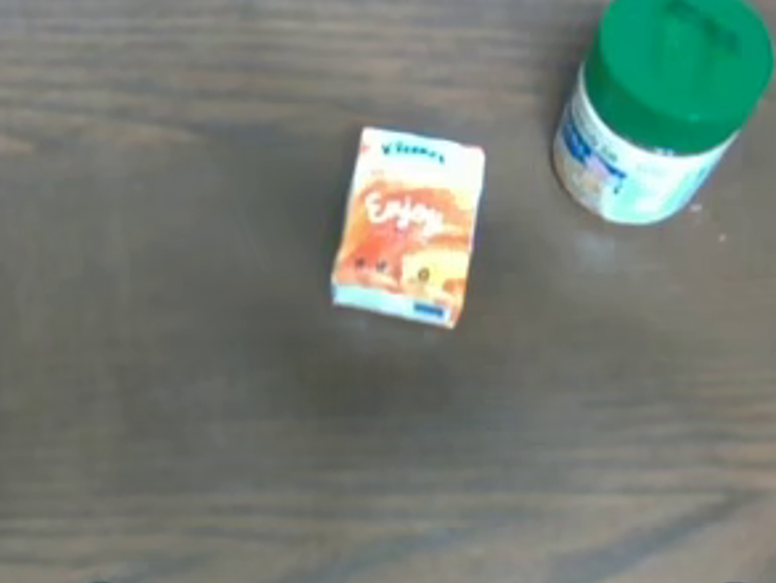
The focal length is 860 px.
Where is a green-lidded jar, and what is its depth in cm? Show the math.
Position in the image: (676, 72)
Edges: (587, 59), (733, 140)
Size in pixels = √((733 - 587)² + (140 - 59)²) = 167 px
Actual size ≈ 6.2 cm
Depth = focal length × actual size / size in pixels = 860 × 6.2 / 167 = 31.9 cm
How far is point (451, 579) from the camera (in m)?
0.320
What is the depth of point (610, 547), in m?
0.328
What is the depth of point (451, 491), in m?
0.332
